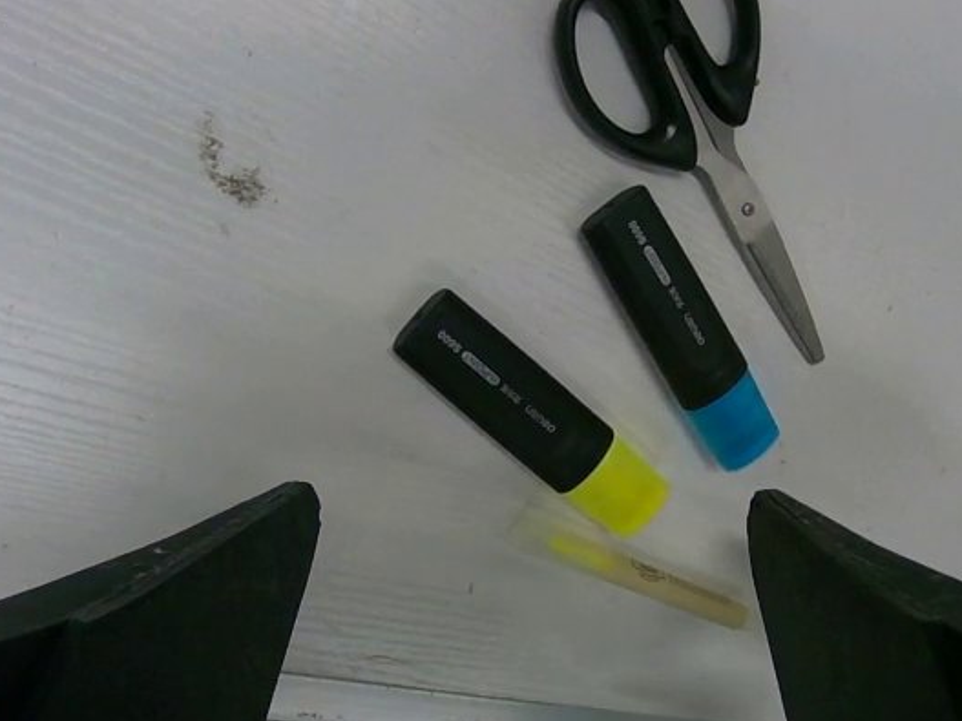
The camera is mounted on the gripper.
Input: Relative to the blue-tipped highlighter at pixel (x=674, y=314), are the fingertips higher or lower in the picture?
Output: lower
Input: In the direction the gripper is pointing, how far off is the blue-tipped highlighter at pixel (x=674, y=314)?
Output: ~0.087 m
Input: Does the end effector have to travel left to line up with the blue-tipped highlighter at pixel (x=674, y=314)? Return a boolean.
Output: false
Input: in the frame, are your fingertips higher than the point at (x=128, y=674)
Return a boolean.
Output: true
